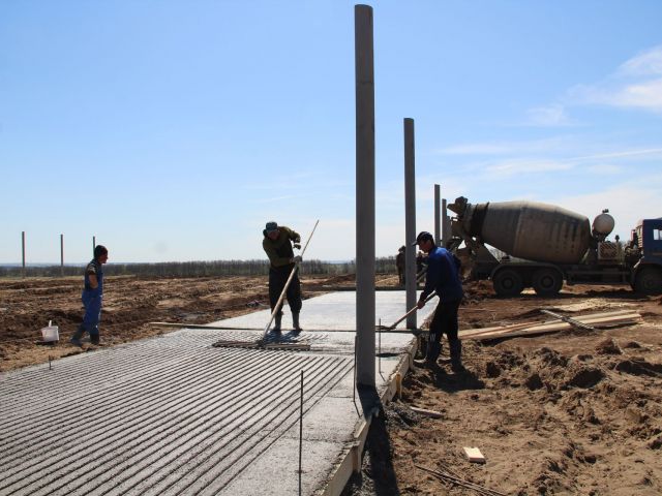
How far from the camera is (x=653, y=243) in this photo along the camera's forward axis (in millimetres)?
16682

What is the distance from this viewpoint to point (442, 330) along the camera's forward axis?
7.39 metres

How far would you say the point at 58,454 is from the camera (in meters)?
3.48

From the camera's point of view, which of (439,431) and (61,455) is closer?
(61,455)

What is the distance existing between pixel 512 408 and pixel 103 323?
30.5 ft

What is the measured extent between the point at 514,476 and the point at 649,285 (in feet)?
48.5

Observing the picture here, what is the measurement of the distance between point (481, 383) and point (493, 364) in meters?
0.69

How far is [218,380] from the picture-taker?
5407mm

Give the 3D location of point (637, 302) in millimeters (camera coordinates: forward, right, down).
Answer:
(14904, 7411, 1314)

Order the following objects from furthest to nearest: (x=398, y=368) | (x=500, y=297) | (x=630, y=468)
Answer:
1. (x=500, y=297)
2. (x=398, y=368)
3. (x=630, y=468)

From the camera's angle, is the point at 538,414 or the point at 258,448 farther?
the point at 538,414

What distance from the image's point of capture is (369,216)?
506 cm

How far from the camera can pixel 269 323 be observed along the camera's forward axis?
778 centimetres

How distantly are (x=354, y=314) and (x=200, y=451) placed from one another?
7.23 m

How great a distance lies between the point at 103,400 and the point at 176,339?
3.40 metres

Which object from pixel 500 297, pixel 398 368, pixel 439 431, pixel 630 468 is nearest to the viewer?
pixel 630 468

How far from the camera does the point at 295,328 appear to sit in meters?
8.56

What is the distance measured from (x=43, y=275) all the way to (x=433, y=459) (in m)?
46.3

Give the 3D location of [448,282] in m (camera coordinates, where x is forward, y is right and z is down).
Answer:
(7.28, 1.39, 0.41)

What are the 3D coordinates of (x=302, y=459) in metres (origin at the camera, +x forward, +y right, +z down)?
(3.40, -0.16, 1.18)

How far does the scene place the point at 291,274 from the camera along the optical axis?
8477mm

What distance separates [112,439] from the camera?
374cm

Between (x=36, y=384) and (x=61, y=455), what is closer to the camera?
(x=61, y=455)
